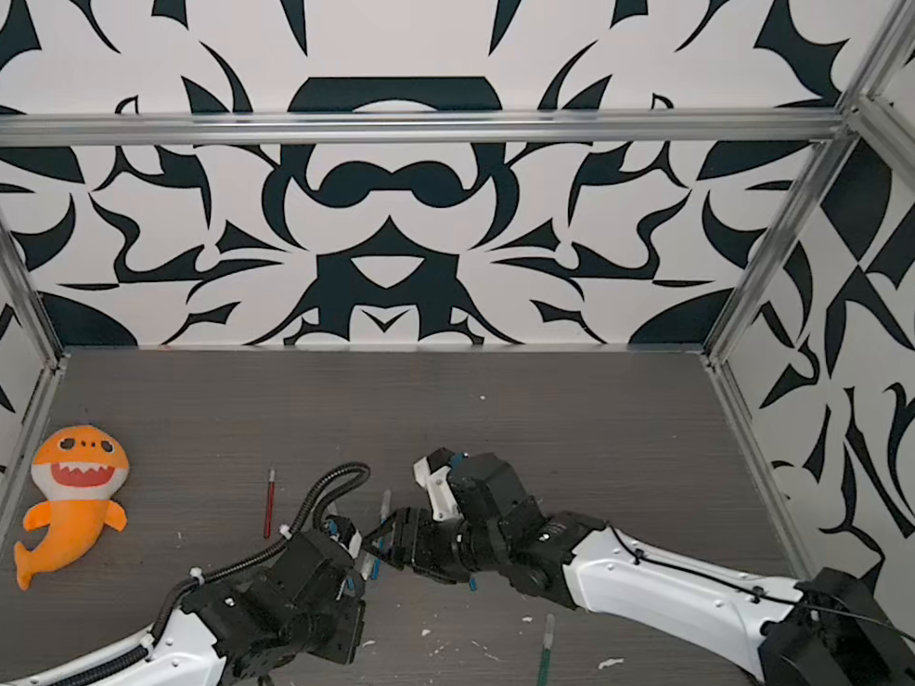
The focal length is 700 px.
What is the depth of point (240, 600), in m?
0.61
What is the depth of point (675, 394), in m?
1.20
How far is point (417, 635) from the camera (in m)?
0.91
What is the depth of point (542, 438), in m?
1.10
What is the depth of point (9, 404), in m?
1.15
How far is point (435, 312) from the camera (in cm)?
122.5
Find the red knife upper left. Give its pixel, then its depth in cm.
(267, 518), 101.2 cm
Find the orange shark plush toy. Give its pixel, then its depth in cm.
(78, 471), 96.6 cm
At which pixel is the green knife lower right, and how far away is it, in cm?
(546, 653), 89.4 cm
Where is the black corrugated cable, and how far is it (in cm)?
(146, 646), 52.0 cm
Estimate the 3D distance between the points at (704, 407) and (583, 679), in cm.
56.4
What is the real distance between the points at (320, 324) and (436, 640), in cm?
58.2
